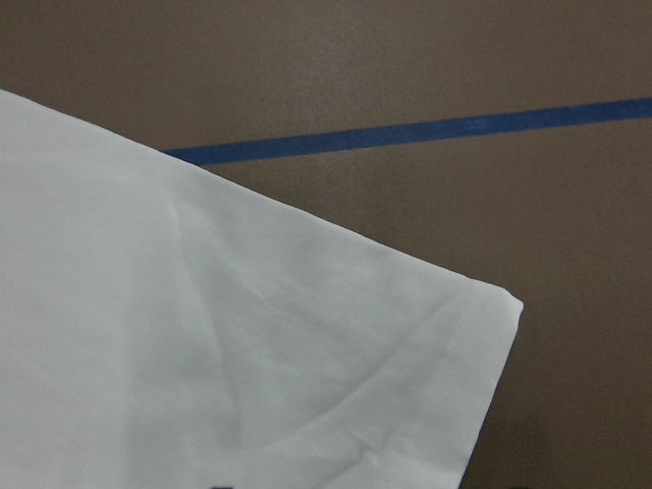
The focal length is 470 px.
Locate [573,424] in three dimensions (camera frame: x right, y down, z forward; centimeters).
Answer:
(9.2, 6.8, 17.5)

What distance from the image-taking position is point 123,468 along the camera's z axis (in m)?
0.176

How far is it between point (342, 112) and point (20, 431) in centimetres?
19.0

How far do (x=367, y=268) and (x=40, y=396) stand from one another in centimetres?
14.0

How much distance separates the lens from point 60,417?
183 millimetres

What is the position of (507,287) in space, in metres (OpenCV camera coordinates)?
(0.074, 0.018, 0.193)

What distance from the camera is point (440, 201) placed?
0.678ft

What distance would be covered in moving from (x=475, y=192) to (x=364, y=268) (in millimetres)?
61

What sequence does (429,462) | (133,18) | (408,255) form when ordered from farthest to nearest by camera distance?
(133,18)
(408,255)
(429,462)

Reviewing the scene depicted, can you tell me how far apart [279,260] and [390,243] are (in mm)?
48

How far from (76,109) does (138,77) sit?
33 mm

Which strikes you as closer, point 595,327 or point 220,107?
point 595,327

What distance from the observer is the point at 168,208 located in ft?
0.689

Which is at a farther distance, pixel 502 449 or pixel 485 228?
pixel 485 228

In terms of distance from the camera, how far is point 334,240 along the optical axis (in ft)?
0.655

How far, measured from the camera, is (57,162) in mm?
221

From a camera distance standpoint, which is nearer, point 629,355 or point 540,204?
point 629,355

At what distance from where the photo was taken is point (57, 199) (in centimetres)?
21.5

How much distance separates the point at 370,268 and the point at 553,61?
5.42 inches

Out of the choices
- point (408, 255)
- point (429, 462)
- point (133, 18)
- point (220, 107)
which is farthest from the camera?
point (133, 18)

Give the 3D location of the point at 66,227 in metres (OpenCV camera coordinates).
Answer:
(-0.116, -0.007, 0.210)

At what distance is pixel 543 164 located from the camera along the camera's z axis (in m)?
0.210

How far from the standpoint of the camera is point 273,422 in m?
0.177
